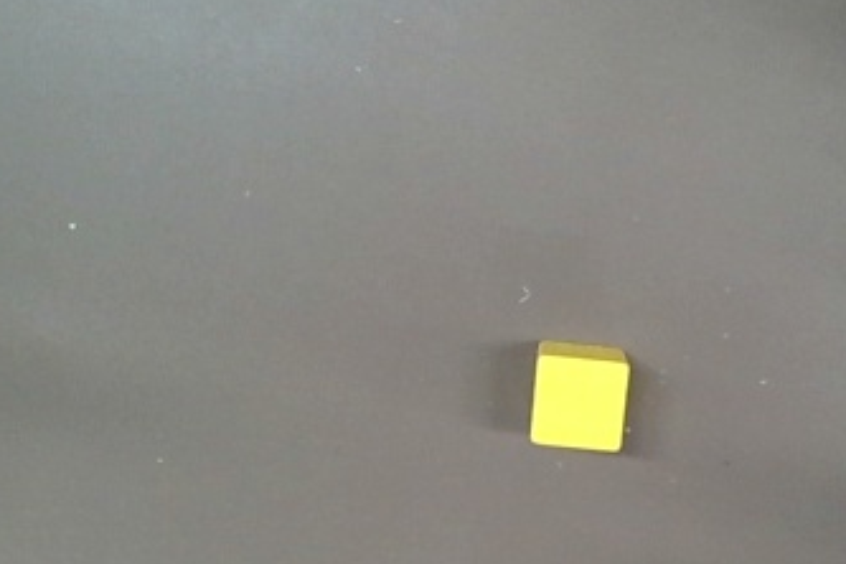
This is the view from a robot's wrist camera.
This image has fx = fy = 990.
Can you tell whether the yellow block is broader than 10 cm? (Y/N) N.
